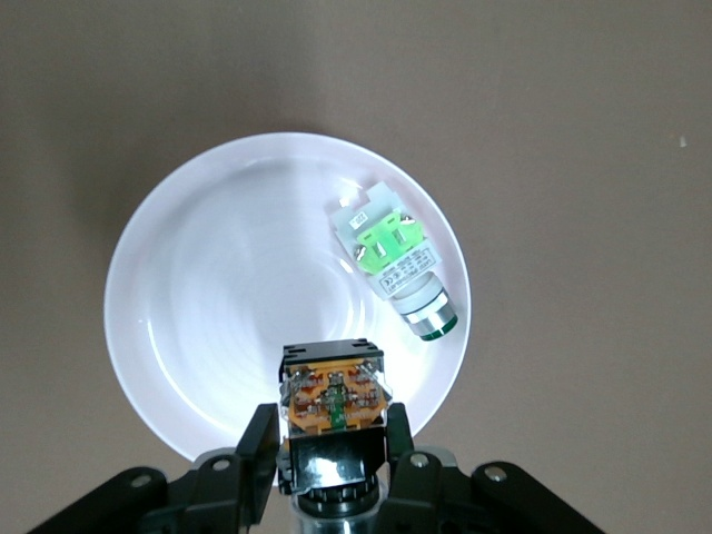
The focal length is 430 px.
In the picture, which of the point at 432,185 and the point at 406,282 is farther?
the point at 432,185

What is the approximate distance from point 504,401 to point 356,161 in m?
0.168

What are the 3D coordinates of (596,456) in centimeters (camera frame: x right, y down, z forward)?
(15.5, 12.2, 27.7)

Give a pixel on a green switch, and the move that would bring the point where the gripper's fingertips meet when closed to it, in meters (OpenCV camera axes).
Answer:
(397, 263), offset (0.030, -0.063, 0.046)

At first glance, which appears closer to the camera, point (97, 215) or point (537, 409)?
point (97, 215)

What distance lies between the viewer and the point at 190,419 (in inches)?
9.02

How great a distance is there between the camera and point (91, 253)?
8.56 inches

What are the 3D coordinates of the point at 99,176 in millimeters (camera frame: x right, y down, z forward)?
(-129, -46, 213)

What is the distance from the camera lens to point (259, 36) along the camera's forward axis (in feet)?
0.698

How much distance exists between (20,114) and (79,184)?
4.0cm

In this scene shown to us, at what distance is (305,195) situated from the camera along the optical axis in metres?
0.224

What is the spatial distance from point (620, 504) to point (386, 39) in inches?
12.83

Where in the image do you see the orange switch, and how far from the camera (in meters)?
(334, 403), 0.137 meters

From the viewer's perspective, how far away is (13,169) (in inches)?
8.15

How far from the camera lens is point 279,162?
0.216m

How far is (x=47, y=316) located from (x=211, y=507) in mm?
183

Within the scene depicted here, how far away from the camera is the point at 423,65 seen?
226 millimetres

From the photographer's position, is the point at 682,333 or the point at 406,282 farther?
the point at 682,333

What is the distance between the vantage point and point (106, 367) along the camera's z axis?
0.745 ft
